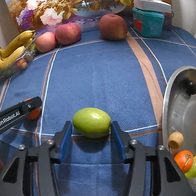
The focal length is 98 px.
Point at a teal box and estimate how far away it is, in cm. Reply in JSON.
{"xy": [146, 24], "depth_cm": 17.0}
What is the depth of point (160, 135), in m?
0.106
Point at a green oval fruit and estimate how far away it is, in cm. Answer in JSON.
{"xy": [91, 122], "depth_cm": 10.9}
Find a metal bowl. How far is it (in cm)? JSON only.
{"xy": [166, 96], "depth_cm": 10.0}
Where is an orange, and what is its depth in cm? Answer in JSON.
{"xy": [33, 114], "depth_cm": 15.2}
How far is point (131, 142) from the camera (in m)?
0.073
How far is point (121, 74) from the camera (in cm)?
16.3
